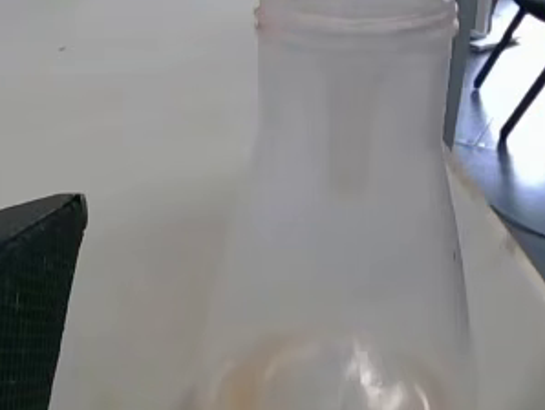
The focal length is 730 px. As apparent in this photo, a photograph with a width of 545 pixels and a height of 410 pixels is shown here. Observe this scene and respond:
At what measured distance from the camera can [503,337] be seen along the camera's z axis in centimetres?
24.2

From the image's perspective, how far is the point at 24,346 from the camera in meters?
0.077

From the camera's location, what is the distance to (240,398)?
21.6cm

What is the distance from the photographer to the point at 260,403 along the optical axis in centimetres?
21.4
